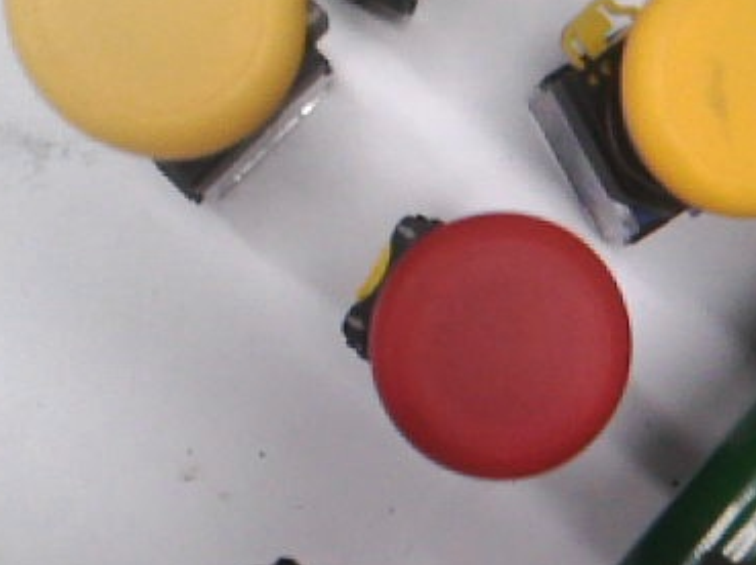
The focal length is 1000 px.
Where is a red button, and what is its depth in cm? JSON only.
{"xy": [498, 338], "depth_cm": 14.3}
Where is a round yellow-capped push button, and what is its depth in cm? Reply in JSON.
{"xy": [164, 56], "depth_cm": 13.3}
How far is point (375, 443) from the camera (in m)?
0.22
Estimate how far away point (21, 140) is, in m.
0.20
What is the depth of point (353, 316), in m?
0.18
